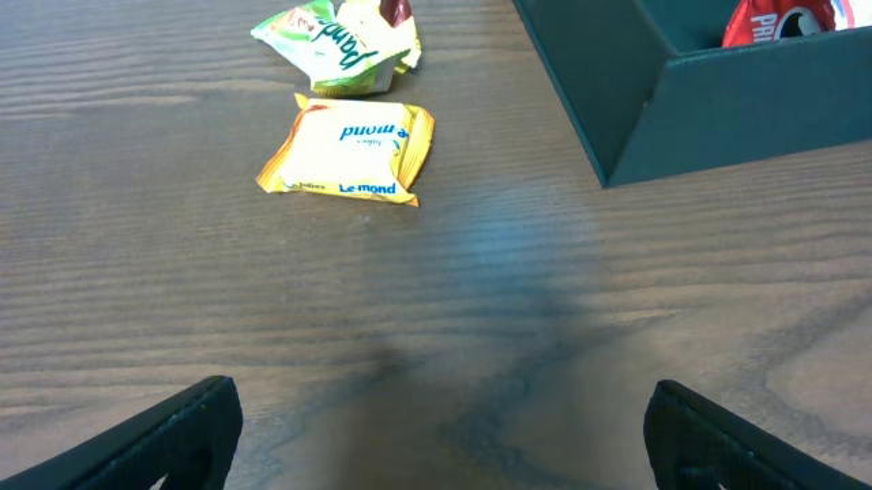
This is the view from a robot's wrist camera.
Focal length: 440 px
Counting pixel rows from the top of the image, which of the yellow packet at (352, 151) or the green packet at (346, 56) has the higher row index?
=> the yellow packet
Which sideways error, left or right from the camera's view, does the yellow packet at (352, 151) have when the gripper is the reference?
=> left
